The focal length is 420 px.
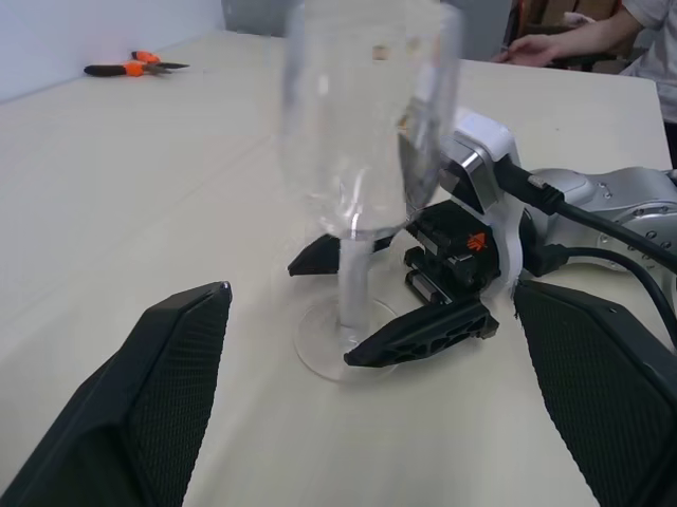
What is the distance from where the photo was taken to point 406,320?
8.95 inches

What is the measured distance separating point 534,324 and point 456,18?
138mm

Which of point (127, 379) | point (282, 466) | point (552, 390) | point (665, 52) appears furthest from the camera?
point (665, 52)

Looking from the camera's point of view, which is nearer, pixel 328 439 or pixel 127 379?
pixel 127 379

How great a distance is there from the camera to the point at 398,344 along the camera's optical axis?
0.217 meters

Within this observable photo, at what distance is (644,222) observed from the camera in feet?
0.814

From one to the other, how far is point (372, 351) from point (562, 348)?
0.141m

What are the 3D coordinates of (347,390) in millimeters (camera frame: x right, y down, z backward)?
(6, 74, -226)

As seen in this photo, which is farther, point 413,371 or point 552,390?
point 413,371

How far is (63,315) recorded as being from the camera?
0.882 ft

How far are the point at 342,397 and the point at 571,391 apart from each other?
159 millimetres

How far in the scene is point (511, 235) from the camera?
0.752 ft

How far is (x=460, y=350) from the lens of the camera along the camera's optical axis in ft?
0.806

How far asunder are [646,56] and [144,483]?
49.55 inches

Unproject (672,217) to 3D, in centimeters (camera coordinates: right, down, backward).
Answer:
(20.1, -2.3, -24.6)

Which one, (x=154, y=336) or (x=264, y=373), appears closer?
(x=154, y=336)

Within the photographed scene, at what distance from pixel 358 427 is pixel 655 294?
7.37 inches

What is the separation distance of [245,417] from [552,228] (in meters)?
0.214

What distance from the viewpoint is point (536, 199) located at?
0.186 metres

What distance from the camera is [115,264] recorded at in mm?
305

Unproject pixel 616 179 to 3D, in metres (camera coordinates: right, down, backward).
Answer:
(0.185, -0.050, -0.271)

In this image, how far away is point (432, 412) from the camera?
0.216 m

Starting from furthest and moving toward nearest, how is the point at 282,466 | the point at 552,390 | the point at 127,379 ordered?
the point at 282,466
the point at 552,390
the point at 127,379
